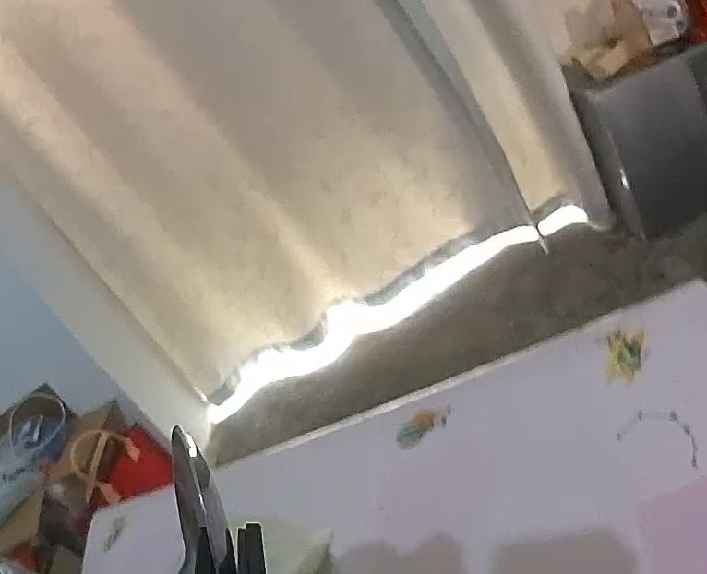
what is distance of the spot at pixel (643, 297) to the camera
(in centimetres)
The depth is 121.2 centimetres.
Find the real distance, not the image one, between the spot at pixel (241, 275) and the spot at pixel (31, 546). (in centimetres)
Around 94.6 centimetres.
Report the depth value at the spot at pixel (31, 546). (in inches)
42.6 inches, roughly.
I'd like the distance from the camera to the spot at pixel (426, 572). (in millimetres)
379 millimetres or so.
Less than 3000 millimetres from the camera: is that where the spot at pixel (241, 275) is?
Yes.
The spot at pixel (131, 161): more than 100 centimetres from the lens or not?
Yes.
